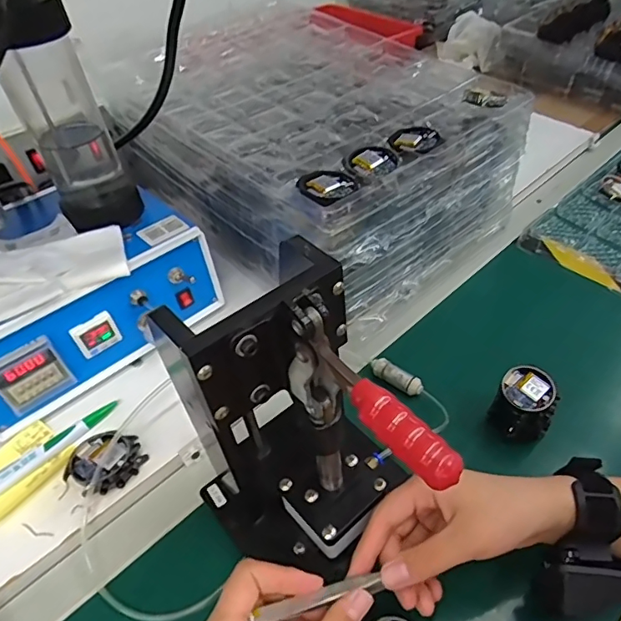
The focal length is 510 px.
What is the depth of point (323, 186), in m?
0.43
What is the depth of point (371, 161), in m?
0.47
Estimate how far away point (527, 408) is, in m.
0.43
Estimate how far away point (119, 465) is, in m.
0.41
